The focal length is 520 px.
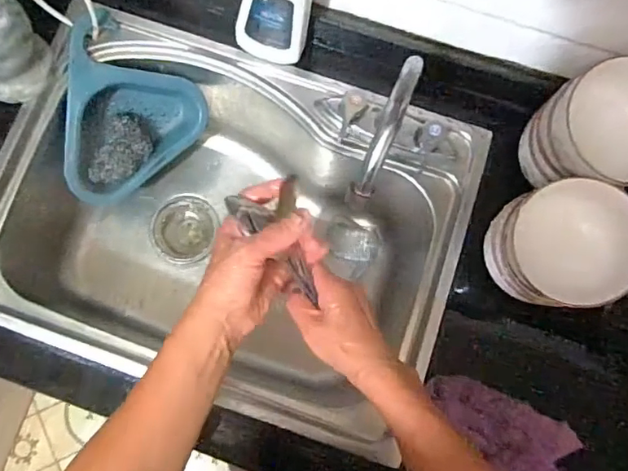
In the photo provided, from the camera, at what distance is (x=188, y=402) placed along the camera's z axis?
0.38 m

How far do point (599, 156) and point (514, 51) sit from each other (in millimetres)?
153

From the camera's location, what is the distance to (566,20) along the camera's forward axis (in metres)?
0.57

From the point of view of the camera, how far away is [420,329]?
641 millimetres

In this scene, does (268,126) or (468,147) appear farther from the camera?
(268,126)

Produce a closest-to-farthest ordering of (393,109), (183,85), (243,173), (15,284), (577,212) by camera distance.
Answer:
(393,109) → (577,212) → (15,284) → (183,85) → (243,173)

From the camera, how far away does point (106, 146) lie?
2.340 ft

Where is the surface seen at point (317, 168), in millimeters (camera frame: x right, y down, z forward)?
(2, -98, 769)

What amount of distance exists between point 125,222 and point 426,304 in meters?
0.48

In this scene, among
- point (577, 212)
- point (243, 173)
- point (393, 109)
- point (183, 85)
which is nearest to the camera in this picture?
point (393, 109)

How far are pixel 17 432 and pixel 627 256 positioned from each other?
127.5cm

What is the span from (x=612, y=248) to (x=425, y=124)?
24.0 centimetres

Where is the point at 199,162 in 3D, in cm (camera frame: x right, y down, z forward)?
(-18.9, -11.9, 83.7)

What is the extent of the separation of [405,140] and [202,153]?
0.34 meters

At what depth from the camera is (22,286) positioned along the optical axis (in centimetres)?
64.3

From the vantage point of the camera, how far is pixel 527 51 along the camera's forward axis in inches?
24.53

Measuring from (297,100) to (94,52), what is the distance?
0.903 ft

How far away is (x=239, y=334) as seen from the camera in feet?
1.38

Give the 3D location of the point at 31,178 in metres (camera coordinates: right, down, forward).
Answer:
(-0.365, -0.074, 0.641)

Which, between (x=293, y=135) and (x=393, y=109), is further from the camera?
(x=293, y=135)

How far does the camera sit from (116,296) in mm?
799

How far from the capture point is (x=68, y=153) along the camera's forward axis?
68.4 centimetres

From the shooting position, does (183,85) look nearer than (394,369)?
No
